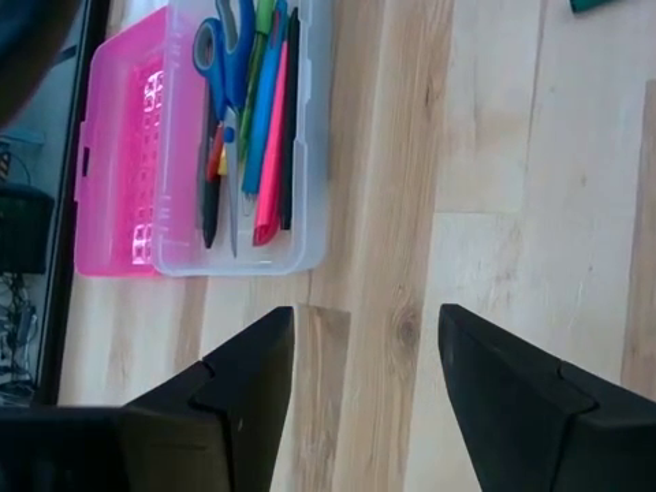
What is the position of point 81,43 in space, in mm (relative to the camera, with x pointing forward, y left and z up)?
(476, 267, 219)

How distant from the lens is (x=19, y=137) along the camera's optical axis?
8.924ft

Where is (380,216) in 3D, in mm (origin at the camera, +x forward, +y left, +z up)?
(249, -30, 16)

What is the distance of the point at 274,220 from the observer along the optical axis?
28.4 cm

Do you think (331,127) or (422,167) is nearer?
(422,167)

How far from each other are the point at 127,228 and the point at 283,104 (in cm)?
20.8

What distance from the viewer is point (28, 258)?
246.8cm

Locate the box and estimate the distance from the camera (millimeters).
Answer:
(252, 137), 290 millimeters

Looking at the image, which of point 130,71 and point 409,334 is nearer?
point 409,334

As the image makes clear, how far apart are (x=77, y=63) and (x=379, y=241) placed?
0.422 m

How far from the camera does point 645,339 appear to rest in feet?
0.561

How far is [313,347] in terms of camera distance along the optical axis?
0.881 feet

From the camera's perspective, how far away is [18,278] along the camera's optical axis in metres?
2.641

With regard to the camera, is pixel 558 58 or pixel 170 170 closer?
pixel 558 58

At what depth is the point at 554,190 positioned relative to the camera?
19.6 centimetres

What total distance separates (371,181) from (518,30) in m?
0.104

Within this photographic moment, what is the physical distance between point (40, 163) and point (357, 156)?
308.7cm

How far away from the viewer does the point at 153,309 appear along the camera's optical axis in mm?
374
